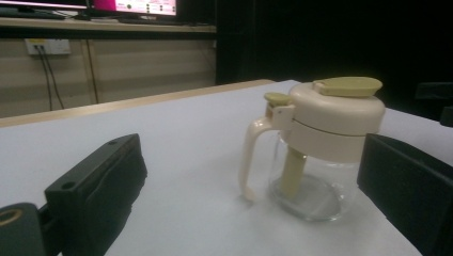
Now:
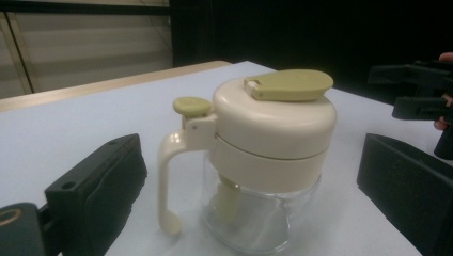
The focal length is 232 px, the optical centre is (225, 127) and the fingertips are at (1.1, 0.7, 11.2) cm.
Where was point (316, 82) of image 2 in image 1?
[368, 84]
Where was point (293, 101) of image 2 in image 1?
[350, 97]
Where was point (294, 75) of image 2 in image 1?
[351, 79]
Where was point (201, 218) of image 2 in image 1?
[268, 193]
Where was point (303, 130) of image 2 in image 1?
[360, 115]
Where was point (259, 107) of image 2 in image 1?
[326, 99]
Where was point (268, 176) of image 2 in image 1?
[331, 148]
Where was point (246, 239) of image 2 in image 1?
[308, 207]
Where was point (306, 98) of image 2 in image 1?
[360, 95]
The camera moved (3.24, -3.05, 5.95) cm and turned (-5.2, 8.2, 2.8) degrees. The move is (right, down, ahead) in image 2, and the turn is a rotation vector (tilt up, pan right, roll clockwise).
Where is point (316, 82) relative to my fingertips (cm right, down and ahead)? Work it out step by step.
Match in image 1: (368, 84)
Lens distortion: small
With the camera's turn undone = (368, 84) rotated by (5.2, -8.2, -2.8) degrees = (326, 60)
Shift in y = 60 − 82 = -22 px
Pixels from centre = 60 − 127 = -67 px
Depth = (focal length × move down − pixels from centre × move ahead) / shift = (232 × (-3.05) − (-67) × 5.95) / (-22) = (-707.6 − (-398.65)) / (-22) = -308.95 / (-22) = 14.0 cm
Right of the camera = (x − centre x) × depth / focal length = (316 − 225) × 14.0 / 232 = 5.5 cm
Down from the camera = (y − centre y) × depth / focal length = (82 − 127) × 14.0 / 232 = -2.7 cm
Offset = (right, down, depth) − fingertips = (5.5, -2.7, 14.0) − (1.1, 0.7, 11.2) = (4.4, -3.4, 2.8) cm
Would the fingertips close on that exact spot? no
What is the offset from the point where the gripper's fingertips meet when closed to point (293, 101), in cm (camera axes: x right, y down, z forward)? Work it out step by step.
Match in image 1: (350, 97)
Lens distortion: small
With the camera's turn undone = (350, 97) rotated by (5.2, -8.2, -2.8) degrees = (310, 73)
Shift in y = 73 − 101 = -28 px
Pixels from centre = 73 − 127 = -54 px
Depth = (focal length × move down − pixels from centre × move ahead) / shift = (232 × (-3.05) − (-54) × 5.95) / (-28) = (-707.6 − (-321.3)) / (-28) = -386.3 / (-28) = 13.8 cm
Right of the camera = (x − centre x) × depth / focal length = (293 − 225) × 13.8 / 232 = 4.0 cm
Down from the camera = (y − centre y) × depth / focal length = (101 − 127) × 13.8 / 232 = -1.5 cm
Offset = (right, down, depth) − fingertips = (4.0, -1.5, 13.8) − (1.1, 0.7, 11.2) = (2.9, -2.2, 2.6) cm
Would the fingertips close on that exact spot? no
